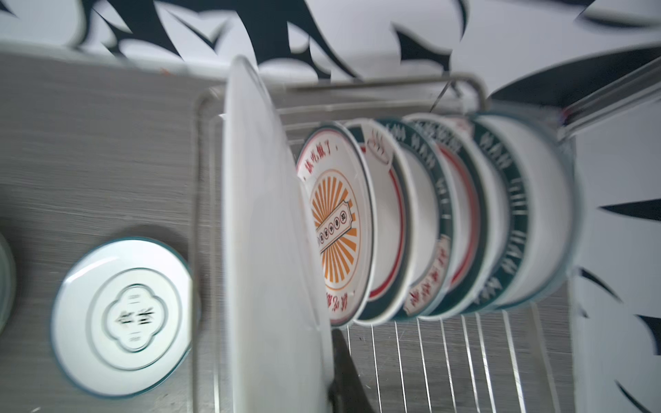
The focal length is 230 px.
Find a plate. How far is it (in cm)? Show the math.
Pixel: (120, 323)
Edges: (52, 316), (190, 318)
Span in the image = sqrt((190 - 52)^2 + (318 - 316)^2) = 138 px
Real span: about 17.1 cm
Distance = focal length * real span / span in the image = 230 * 17.1 / 138 = 28.5 cm
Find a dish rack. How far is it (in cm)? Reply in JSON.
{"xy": [464, 363], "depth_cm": 31.1}
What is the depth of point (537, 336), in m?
0.322
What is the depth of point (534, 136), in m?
0.173
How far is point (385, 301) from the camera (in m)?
0.178
